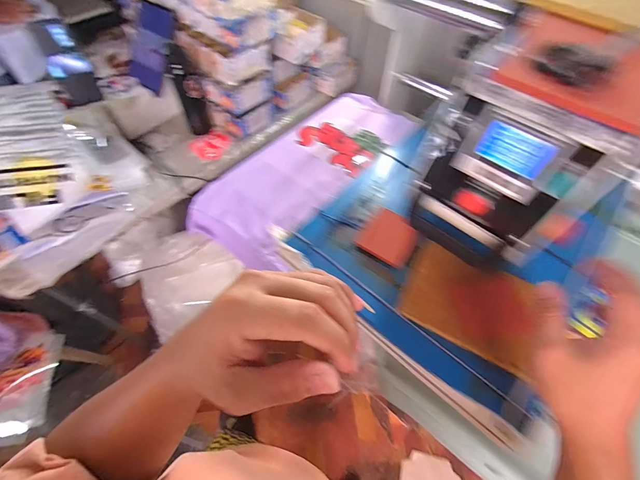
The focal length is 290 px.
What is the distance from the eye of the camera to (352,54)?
114.8cm

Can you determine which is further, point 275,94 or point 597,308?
point 275,94

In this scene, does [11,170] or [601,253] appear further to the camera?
[11,170]

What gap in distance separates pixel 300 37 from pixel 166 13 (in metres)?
0.523

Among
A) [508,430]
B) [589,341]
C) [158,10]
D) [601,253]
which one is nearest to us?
[589,341]

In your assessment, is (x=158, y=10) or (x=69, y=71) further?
(x=158, y=10)

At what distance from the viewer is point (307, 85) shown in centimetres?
112.9

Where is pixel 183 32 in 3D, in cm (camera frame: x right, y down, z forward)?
(-43.2, -65.4, 92.7)

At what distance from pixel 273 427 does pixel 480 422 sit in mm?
1100

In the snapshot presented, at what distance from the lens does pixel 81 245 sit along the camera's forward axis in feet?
2.613

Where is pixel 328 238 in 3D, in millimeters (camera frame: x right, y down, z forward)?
(14, -3, 500)

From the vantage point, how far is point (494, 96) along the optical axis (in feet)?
0.962

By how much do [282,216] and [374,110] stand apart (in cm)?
49.7

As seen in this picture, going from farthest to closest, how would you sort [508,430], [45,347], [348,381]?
[348,381] > [45,347] > [508,430]

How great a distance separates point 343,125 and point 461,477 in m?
1.383

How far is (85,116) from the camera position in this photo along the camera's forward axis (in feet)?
2.935

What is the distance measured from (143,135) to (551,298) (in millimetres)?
1219

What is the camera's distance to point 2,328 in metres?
0.902

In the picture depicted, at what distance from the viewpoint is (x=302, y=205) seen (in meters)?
0.705

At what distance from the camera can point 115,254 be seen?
1418 millimetres

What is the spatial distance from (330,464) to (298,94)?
1465 millimetres

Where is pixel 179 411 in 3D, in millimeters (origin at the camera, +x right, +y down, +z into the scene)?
(-118, 145, 247)

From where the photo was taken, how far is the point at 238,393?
0.165 metres
